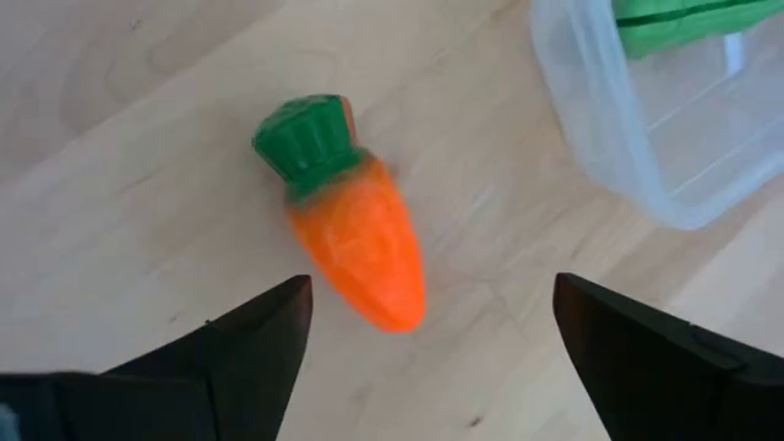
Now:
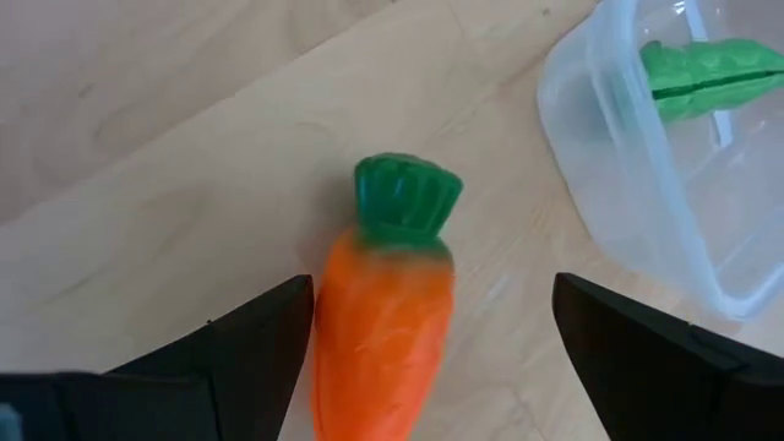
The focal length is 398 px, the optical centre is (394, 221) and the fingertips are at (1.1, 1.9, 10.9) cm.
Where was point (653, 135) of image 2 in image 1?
[616, 71]
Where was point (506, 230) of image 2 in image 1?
[494, 149]
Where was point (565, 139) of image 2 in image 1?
[553, 63]
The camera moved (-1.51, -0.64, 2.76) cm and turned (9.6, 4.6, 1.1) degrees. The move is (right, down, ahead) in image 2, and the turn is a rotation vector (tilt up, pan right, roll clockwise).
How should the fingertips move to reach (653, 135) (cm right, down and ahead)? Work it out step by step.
Match in image 1: (616, 71)
Lens distortion: small
Without the rotation = (616, 71) rotated by (-9.6, -4.6, -1.1) degrees = (565, 144)
Shift in x = 565 − 653 = -88 px
Pixels from centre = 565 − 394 = 171 px
Depth = (focal length × move right − pixels from centre × move ahead) ÷ shift = (398 × (-1.51) − 171 × 2.76) ÷ (-88) = (-600.98 − 471.96) ÷ (-88) = -1072.94 ÷ (-88) = 12.2 cm
Right of the camera ≈ 8.1 cm
Down from the camera ≈ -2.7 cm
From the fingertips = (right, down, depth) − fingertips = (8.1, -2.7, 12.2) − (1.1, 1.9, 10.9) = (7.0, -4.6, 1.3) cm
Between the fingers? no
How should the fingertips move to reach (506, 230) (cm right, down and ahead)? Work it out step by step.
Match in image 1: (494, 149)
Lens distortion: small
Without the rotation = (494, 149) rotated by (-9.6, -4.6, -1.1) degrees = (459, 216)
Shift in x = 459 − 506 = -47 px
Pixels from centre = 459 − 394 = 65 px
Depth = (focal length × move right − pixels from centre × move ahead) ÷ shift = (398 × (-1.51) − 65 × 2.76) ÷ (-47) = (-600.98 − 179.4) ÷ (-47) = -780.38 ÷ (-47) = 16.6 cm
Right of the camera = (x − centre x) × depth ÷ focal length = (506 − 394) × 16.6 ÷ 398 = 4.7 cm
Down from the camera = (y − centre y) × depth ÷ focal length = (230 − 221) × 16.6 ÷ 398 = 0.4 cm
From the fingertips = (right, down, depth) − fingertips = (4.7, 0.4, 16.6) − (1.1, 1.9, 10.9) = (3.6, -1.5, 5.7) cm
Between the fingers? no
